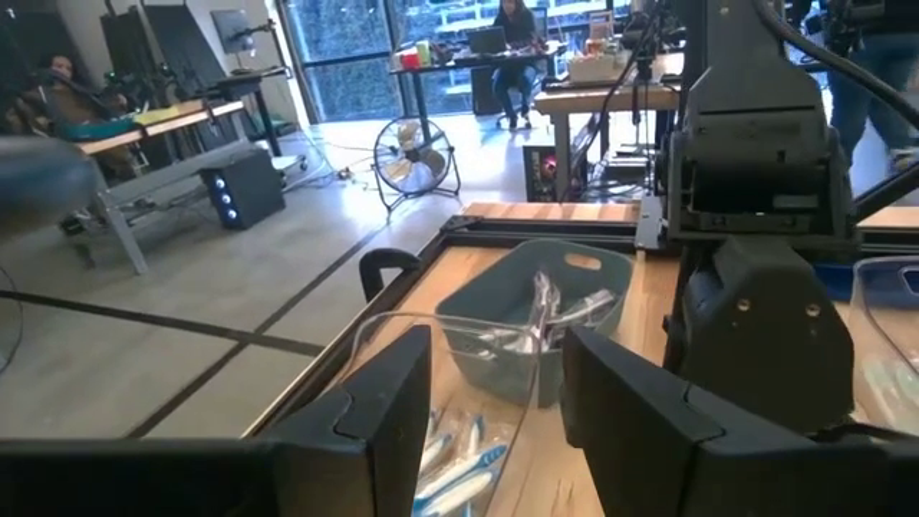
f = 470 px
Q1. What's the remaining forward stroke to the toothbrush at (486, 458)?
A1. Close to 225 mm.

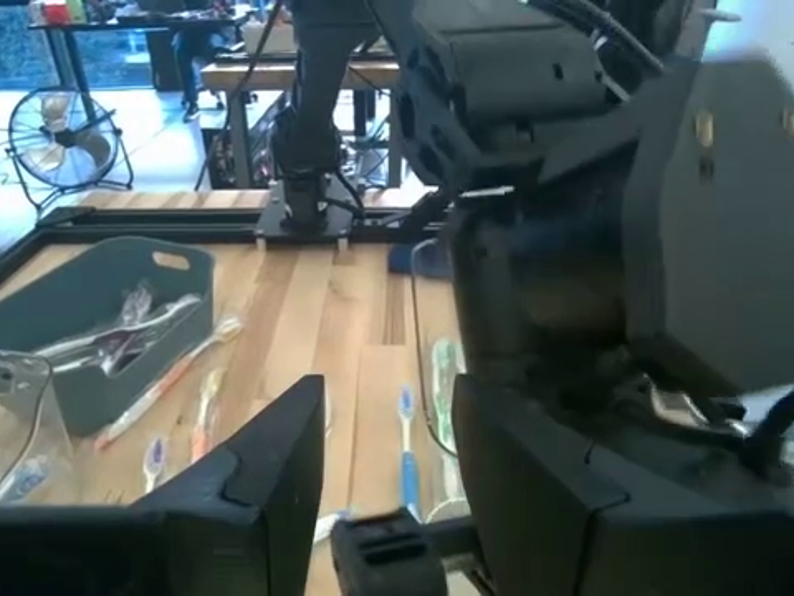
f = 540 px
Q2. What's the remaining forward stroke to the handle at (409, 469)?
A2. Close to 231 mm.

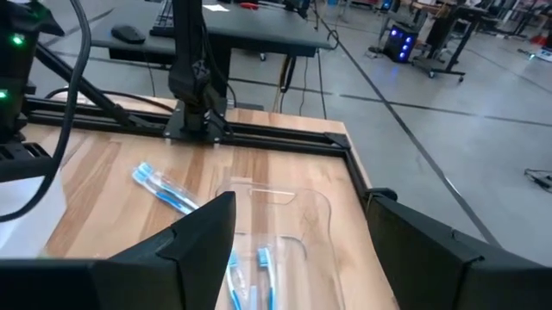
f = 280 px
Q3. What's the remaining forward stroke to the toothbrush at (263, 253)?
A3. Close to 267 mm.

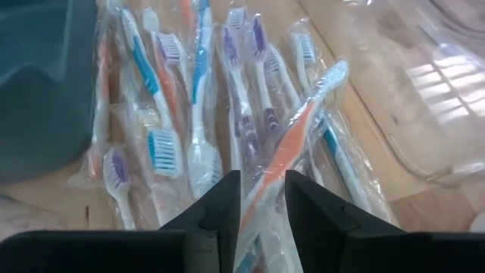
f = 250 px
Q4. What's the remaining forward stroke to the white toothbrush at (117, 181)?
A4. Close to 41 mm.

